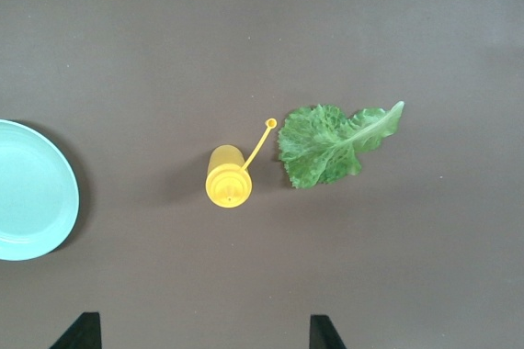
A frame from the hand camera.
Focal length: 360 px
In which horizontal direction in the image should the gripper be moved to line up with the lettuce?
right
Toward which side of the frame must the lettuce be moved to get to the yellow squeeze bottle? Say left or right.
left
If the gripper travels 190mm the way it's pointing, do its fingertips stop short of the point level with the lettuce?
yes
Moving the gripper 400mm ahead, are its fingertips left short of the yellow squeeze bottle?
no
